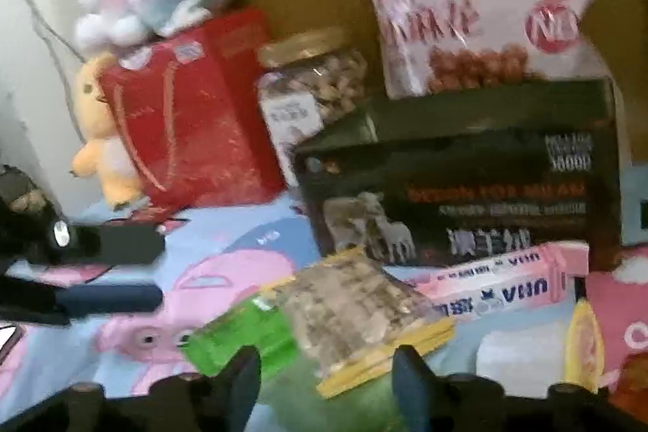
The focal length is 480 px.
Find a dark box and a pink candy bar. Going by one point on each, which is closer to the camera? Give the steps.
Dark box: pixel (434, 179), depth ≈ 25.6 cm
Pink candy bar: pixel (524, 278), depth ≈ 21.8 cm
Compare the depths: 21.8 < 25.6
Answer: pink candy bar
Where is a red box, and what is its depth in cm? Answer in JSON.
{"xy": [181, 98], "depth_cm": 45.8}
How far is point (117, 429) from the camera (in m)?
0.08
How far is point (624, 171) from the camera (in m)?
0.32
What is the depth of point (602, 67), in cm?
30.4
